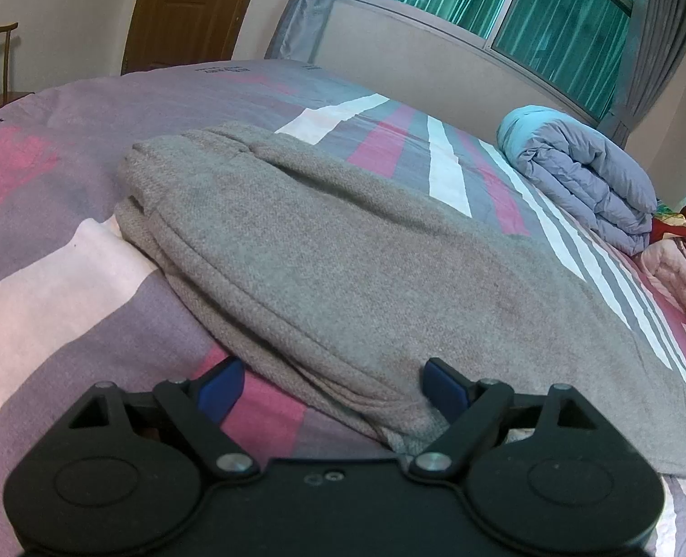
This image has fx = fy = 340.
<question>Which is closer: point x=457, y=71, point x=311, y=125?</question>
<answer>Point x=311, y=125</answer>
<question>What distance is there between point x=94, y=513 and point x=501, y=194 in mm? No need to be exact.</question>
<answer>590 millimeters</answer>
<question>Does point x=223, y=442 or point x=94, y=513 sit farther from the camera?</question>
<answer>Point x=223, y=442</answer>
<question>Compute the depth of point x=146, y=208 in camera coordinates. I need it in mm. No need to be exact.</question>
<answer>142 millimeters</answer>
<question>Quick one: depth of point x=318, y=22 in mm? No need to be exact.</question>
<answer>1263 millimeters</answer>
